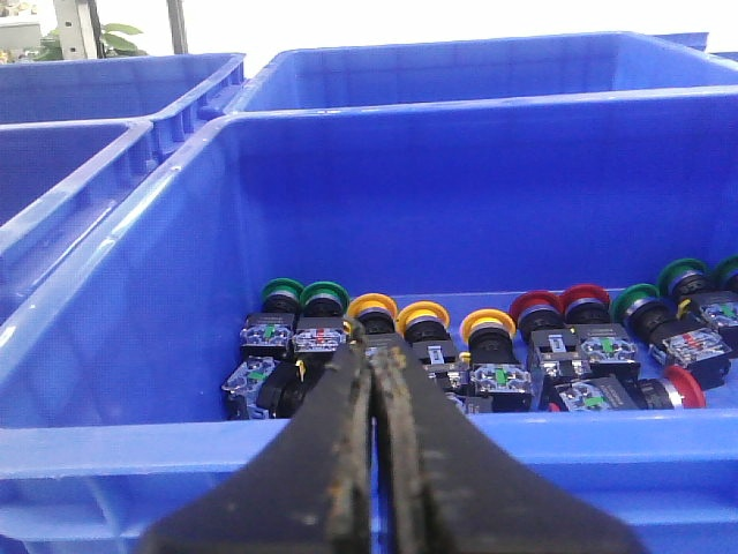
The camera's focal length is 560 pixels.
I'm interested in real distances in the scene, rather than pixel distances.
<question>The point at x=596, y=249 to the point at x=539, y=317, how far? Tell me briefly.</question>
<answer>Roughly 10.1 cm in a straight line.</answer>
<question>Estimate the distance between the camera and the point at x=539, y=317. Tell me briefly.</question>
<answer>38.9 cm, roughly.</answer>
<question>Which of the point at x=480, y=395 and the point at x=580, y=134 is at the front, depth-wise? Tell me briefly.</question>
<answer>Going with the point at x=480, y=395.</answer>
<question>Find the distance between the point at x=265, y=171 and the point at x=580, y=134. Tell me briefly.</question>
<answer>Roughly 23.1 cm in a straight line.</answer>
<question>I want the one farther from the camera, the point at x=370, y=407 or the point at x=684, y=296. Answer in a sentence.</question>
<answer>The more distant is the point at x=684, y=296.</answer>
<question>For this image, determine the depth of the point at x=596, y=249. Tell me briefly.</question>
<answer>Depth: 45.1 cm.</answer>
